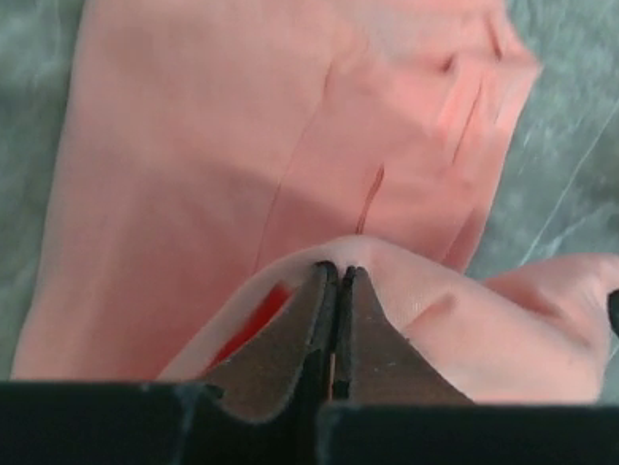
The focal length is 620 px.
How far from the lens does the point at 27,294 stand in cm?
22.8

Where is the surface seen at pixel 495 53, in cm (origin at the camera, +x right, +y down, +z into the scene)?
(9.9, -9.5, 31.8)

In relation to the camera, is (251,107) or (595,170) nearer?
(251,107)

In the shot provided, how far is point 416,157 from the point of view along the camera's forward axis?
30.4 cm

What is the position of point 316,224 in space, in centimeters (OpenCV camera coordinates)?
(0.4, -0.4, 28.1)

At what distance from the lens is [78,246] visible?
0.227 m

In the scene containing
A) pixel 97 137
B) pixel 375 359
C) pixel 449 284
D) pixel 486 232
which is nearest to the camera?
pixel 375 359

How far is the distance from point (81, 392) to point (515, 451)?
0.077 feet

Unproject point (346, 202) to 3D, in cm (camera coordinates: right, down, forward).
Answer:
(1.8, -1.4, 28.7)

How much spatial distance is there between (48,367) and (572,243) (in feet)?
1.226

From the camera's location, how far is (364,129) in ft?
0.922

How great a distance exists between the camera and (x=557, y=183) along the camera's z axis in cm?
41.6

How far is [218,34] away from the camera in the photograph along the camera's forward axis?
22.7 centimetres

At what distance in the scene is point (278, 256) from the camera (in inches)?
10.74

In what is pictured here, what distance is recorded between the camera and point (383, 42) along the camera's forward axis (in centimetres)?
27.2

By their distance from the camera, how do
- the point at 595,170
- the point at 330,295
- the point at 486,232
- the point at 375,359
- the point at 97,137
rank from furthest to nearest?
the point at 595,170 → the point at 486,232 → the point at 97,137 → the point at 330,295 → the point at 375,359

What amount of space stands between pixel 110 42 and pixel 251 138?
65 mm

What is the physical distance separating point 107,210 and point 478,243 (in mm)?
237

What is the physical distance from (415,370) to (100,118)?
0.542 ft

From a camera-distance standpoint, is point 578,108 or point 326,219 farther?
point 578,108

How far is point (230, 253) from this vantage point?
260 mm

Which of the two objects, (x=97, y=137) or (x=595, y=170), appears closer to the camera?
(x=97, y=137)

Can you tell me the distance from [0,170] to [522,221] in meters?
0.313
